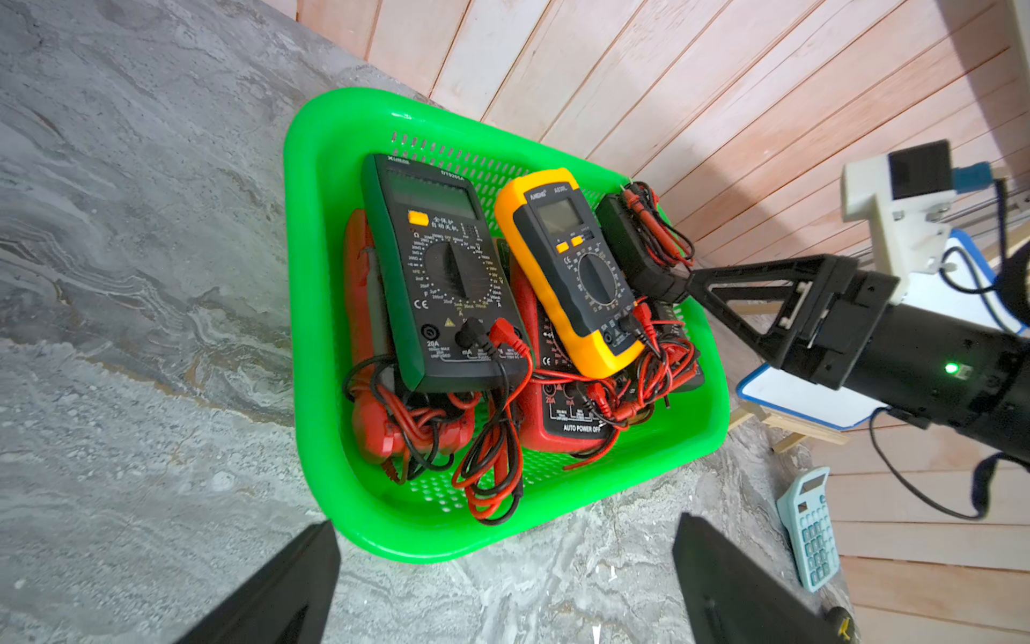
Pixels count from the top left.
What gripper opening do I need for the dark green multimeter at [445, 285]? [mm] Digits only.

78

